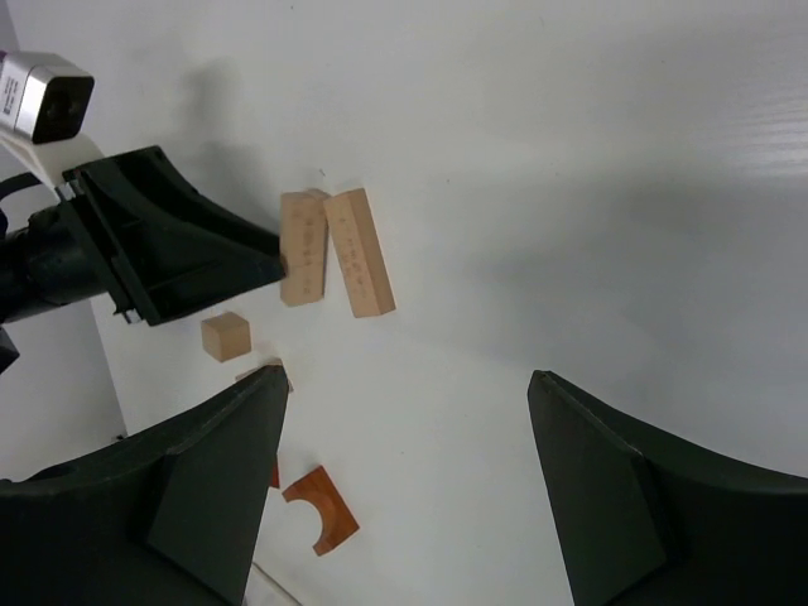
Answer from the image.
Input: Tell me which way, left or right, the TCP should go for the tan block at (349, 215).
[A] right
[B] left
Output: B
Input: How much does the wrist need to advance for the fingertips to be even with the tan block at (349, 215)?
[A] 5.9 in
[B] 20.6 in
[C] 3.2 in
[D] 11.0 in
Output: A
